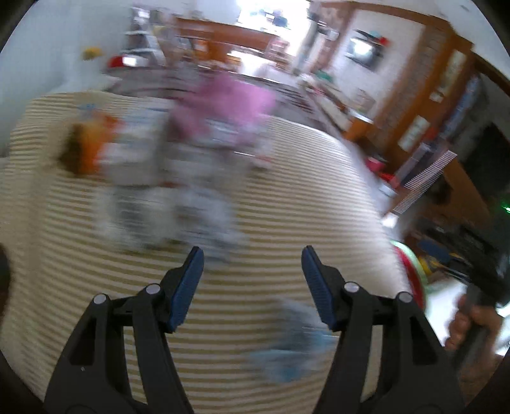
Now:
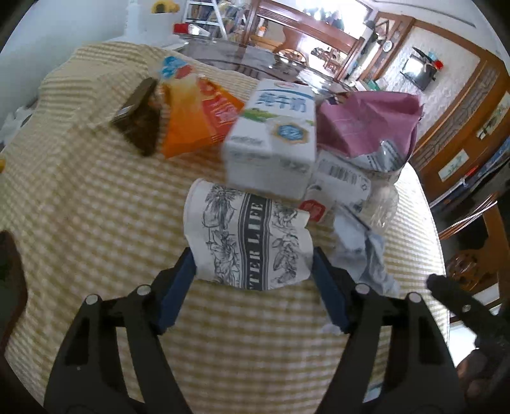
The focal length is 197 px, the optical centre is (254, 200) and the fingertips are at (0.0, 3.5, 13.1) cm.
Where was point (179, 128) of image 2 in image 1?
[91, 154]
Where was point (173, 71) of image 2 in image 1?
[89, 114]
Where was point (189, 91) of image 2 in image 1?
[97, 127]
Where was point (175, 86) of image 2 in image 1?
[89, 125]
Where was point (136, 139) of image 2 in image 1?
[70, 167]
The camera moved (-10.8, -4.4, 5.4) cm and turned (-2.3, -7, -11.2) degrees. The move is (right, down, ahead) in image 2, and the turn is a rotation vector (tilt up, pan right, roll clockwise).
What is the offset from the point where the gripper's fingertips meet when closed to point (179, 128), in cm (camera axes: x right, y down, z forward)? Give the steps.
Same point in image 1: (91, 154)
Lens distortion: too large to triangulate
Depth ≈ 15.2 cm
Right of the camera ≈ -6.4 cm
Down from the camera ≈ -6.1 cm
Offset = (right, down, depth) − fingertips = (-6.4, -6.1, 15.2) − (0.0, 3.5, 13.1) = (-6.4, -9.6, 2.1) cm
Between the fingers? no
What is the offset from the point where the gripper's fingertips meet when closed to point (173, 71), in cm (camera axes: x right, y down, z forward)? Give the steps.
Same point in image 1: (89, 114)
Lens distortion: too large to triangulate
Depth ≈ 16.2 cm
Right of the camera ≈ -8.5 cm
Down from the camera ≈ -13.6 cm
Offset = (right, down, depth) − fingertips = (-8.5, -13.6, 16.2) − (0.0, 3.5, 13.1) = (-8.5, -17.1, 3.1) cm
Between the fingers? no
